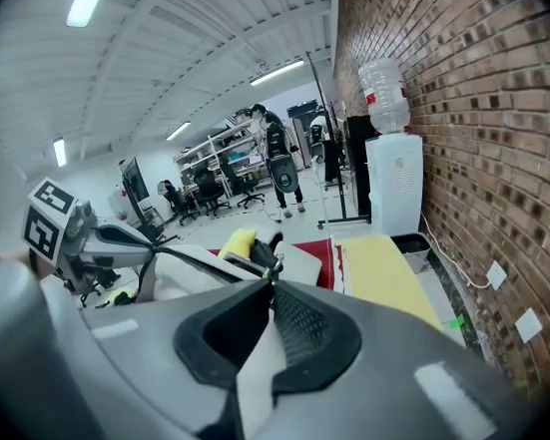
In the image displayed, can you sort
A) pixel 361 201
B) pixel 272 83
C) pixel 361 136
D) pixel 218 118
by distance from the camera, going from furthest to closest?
pixel 218 118 > pixel 272 83 > pixel 361 201 > pixel 361 136

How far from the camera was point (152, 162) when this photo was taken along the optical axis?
139.79 inches

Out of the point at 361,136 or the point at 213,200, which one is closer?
the point at 361,136

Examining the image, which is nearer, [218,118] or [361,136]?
[361,136]

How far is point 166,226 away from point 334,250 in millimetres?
4875

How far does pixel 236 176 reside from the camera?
316.9cm

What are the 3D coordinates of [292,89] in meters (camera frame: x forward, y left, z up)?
(3.292, -0.518, 3.647)

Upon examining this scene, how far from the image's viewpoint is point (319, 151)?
2410 millimetres

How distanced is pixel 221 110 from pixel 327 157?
3514 mm

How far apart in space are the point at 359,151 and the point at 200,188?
3.449 meters

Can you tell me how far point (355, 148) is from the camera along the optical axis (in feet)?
4.029

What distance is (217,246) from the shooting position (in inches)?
81.08

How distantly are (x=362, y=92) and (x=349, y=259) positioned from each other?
2.350 metres

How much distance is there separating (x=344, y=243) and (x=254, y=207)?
2881mm

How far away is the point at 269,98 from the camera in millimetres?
3446

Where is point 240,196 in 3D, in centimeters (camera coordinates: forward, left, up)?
(416.8, 99.9, 67.9)

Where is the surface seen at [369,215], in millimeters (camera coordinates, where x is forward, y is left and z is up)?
(1442, -1006, 38)

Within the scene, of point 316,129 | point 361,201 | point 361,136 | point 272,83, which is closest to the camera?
point 361,136

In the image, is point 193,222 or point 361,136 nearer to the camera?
point 361,136

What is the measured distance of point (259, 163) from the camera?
3.665 m

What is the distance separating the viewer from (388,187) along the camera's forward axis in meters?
0.750

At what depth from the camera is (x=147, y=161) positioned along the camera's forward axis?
3403 mm

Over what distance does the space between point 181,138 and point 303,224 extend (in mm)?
5280
